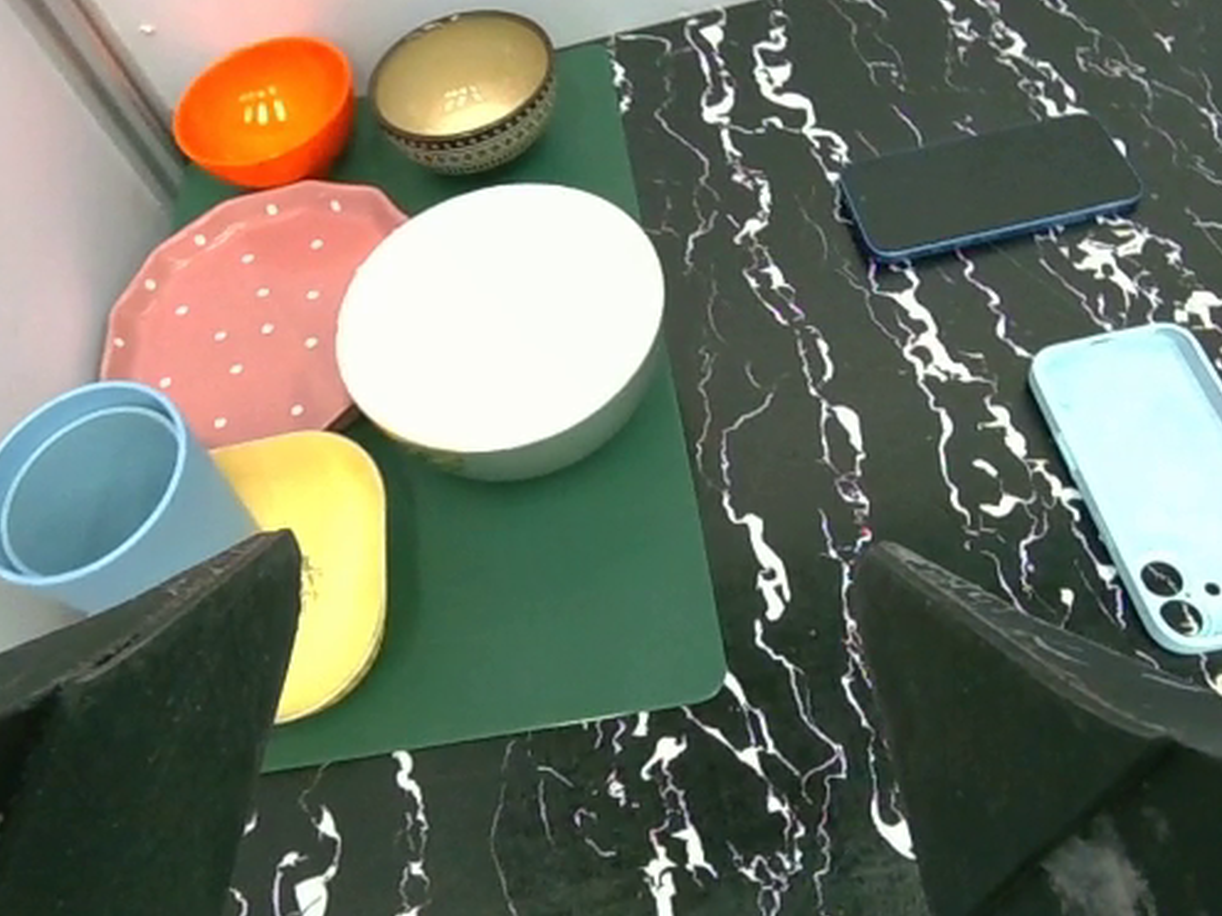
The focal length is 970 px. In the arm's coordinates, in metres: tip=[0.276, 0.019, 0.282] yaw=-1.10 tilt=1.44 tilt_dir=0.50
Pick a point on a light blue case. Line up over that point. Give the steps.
Light blue case: pixel (1218, 556)
Where the gripper would land: (710, 863)
Error right in the picture ≈ 0.219 m
Error up in the picture ≈ 0.113 m
Picture right, in the arm's axes = (cos(yaw), sin(yaw)) = (cos(-1.10), sin(-1.10)) = (0.454, -0.891)
Picture up, in the arm's axes = (-sin(yaw), cos(yaw)) = (0.891, 0.454)
Move = error right * picture right + error up * picture up = 0.219 * (0.454, -0.891) + 0.113 * (0.891, 0.454) = (0.200, -0.144) m
Target = tip + move = (0.276, 0.019) + (0.200, -0.144) = (0.476, -0.125) m
Length of the move = sqrt(0.200^2 + (-0.144)^2) = 0.246 m
Already lined up (within 0.02 m)? 0.246 >= 0.02, so no
